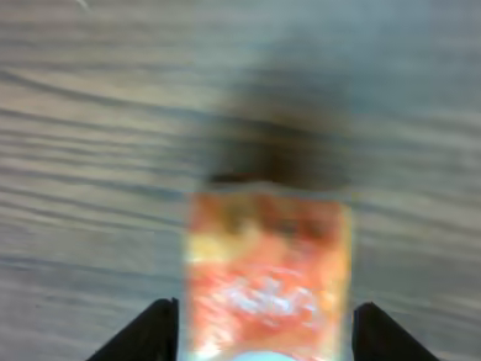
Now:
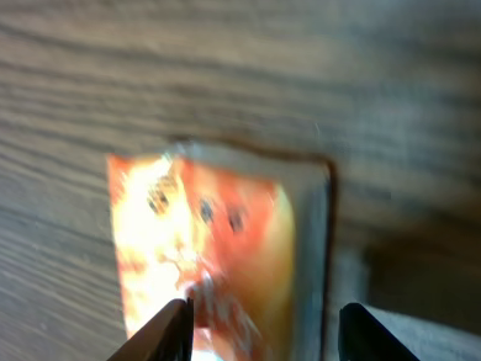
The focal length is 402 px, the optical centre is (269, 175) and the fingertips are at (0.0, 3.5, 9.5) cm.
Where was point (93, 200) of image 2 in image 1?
[120, 236]
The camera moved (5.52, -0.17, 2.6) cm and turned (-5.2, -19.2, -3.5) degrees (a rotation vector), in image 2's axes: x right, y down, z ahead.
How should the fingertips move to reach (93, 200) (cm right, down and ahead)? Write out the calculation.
Match in image 1: (120, 236)
Lens distortion: small
With the camera's turn undone = (120, 236) rotated by (5.2, 19.2, 3.5) degrees = (260, 192)
Shift in x = 260 - 93 = 167 px
Pixels from centre = 260 - 269 = -9 px
Depth = (focal length * move right - pixels from centre * move ahead) / shift = (402 * 5.52 - (-9) * 2.6) / 167 = (2219.04 - (-23.4)) / 167 = 2242.44 / 167 = 13.4 cm
Right of the camera = (x - centre x) * depth / focal length = (93 - 269) * 13.4 / 402 = -5.9 cm
Down from the camera = (y - centre y) * depth / focal length = (200 - 175) * 13.4 / 402 = 0.8 cm
Offset = (right, down, depth) - fingertips = (-5.9, 0.8, 13.4) - (0.0, 3.5, 9.5) = (-5.9, -2.7, 3.9) cm
Is that point where the fingertips would close? no
